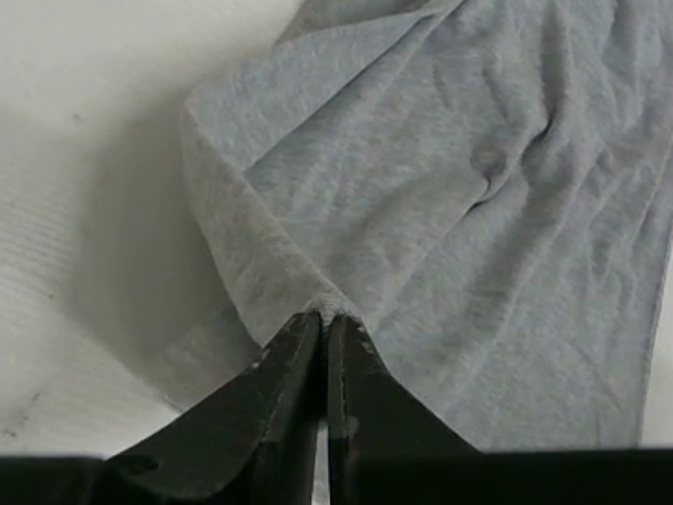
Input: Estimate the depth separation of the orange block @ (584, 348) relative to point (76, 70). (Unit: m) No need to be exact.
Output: Not in frame
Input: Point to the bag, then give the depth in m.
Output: No bag visible
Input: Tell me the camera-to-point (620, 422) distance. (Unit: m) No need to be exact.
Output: 0.42
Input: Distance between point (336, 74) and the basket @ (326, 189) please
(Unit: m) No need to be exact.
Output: No basket in view
